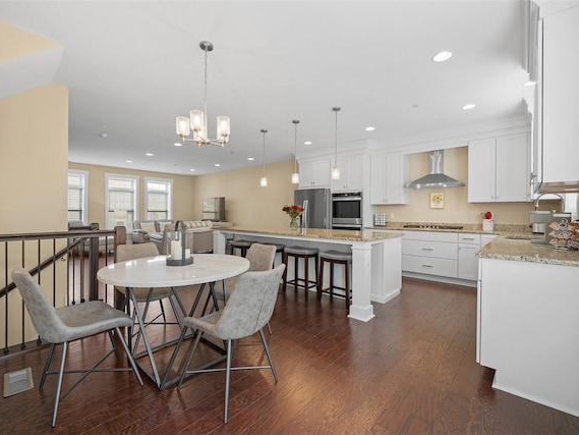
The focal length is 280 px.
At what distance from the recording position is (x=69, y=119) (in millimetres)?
4283

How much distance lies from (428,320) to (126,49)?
156 inches

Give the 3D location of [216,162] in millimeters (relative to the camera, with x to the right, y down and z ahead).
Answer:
(-2128, -1593, 7997)

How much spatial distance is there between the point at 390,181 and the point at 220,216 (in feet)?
19.4

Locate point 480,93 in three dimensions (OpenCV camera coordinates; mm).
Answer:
(2249, -1458, 3251)

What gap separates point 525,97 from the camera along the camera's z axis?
3323 millimetres

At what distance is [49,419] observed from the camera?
1544 mm

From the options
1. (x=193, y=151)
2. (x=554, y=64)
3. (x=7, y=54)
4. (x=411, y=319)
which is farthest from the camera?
(x=193, y=151)

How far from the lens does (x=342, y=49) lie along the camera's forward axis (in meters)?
2.40

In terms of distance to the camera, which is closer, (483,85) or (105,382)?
(105,382)

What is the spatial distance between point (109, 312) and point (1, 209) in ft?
6.12

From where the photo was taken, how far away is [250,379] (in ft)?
6.31

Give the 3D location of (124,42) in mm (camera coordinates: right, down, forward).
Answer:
(-1383, -1468, 2306)

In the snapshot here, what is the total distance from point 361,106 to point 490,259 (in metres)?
2.55

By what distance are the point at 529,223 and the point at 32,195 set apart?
21.6 ft

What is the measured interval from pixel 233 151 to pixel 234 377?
5360 mm

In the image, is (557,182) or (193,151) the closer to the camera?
(557,182)

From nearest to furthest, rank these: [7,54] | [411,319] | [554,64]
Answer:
[554,64] → [7,54] → [411,319]

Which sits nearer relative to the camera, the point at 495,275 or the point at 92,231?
the point at 495,275

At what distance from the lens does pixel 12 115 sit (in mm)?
2718

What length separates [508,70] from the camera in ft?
8.90

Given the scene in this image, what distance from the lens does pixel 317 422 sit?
1.54 meters

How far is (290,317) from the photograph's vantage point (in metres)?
3.08
